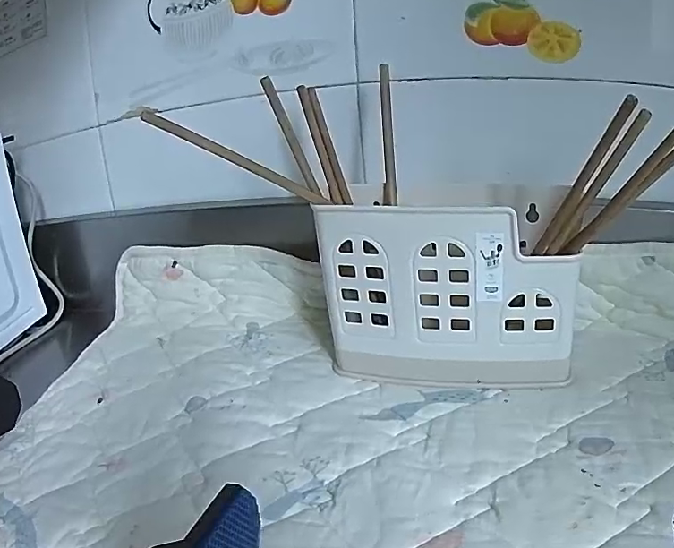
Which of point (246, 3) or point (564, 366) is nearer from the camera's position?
point (564, 366)

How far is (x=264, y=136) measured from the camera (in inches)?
21.47

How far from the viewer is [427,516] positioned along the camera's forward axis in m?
0.296

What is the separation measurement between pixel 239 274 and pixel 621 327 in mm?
379

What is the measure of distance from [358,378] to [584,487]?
0.205 m

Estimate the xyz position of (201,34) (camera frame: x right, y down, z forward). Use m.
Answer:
(-0.149, -0.246, 0.524)

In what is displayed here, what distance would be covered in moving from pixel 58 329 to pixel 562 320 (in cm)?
61.0

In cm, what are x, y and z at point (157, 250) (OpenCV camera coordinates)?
(-20.4, -3.0, 60.0)

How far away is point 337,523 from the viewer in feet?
0.989

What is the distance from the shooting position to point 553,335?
38.1 centimetres

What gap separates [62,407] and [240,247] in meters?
0.239

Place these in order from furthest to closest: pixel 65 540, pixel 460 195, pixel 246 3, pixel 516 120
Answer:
pixel 246 3 > pixel 516 120 > pixel 460 195 > pixel 65 540

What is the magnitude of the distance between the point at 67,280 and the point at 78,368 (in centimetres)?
22.7

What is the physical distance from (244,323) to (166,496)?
23.8cm

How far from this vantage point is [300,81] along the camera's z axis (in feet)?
1.674

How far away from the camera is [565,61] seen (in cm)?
42.0

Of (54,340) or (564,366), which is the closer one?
(564,366)

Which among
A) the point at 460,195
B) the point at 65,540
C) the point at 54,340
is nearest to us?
the point at 65,540

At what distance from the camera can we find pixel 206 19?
51.6 centimetres

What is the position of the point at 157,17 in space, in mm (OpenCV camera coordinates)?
(-206, -276, 533)

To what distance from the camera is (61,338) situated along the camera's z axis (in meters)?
0.638

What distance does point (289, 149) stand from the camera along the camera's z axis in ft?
1.774

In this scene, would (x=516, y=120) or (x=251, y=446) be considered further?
(x=516, y=120)
